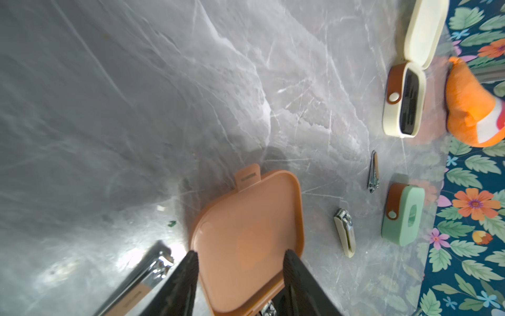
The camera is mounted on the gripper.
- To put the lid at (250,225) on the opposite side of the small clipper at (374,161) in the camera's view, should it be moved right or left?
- right
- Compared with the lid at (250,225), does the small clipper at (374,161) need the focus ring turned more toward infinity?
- yes
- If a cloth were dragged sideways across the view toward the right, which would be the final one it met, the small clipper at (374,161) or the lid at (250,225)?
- the small clipper
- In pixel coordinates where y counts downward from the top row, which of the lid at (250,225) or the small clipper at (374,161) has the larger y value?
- the lid
